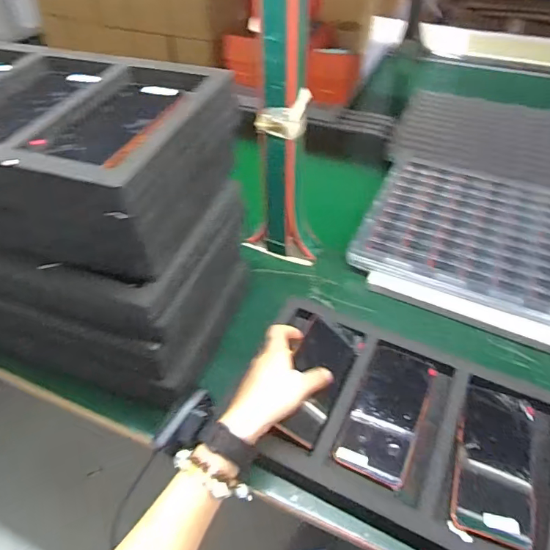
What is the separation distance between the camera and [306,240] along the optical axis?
2.416ft

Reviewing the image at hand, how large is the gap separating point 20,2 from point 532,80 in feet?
5.684

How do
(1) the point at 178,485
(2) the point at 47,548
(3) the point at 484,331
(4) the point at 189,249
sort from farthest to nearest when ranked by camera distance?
(2) the point at 47,548
(3) the point at 484,331
(4) the point at 189,249
(1) the point at 178,485

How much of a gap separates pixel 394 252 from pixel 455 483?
32.6 cm

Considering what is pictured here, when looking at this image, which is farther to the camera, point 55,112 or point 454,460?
point 454,460

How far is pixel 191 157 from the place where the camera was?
0.447 m

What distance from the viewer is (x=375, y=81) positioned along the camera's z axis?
1.461m

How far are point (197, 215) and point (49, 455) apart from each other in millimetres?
1148

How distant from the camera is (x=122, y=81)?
1.606ft

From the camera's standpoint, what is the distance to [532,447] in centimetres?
50.4

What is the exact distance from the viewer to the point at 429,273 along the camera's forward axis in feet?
2.160

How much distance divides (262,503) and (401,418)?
0.183 meters

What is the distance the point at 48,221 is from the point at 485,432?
1.690 ft

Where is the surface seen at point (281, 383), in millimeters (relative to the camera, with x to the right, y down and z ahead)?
(7, 116, 485)

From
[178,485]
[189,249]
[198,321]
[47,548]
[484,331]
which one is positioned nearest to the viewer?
[178,485]

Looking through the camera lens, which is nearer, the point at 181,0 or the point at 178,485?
the point at 178,485

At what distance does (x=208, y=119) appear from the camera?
1.503ft

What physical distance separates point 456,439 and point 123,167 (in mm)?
452

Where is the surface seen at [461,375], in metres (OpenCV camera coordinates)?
(0.230, 0.123, 0.556)

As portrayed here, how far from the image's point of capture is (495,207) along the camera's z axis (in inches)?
30.25

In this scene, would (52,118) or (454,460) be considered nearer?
(52,118)

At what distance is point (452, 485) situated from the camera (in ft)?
1.570

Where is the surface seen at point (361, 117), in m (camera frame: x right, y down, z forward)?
(0.208, -0.380, 1.090)
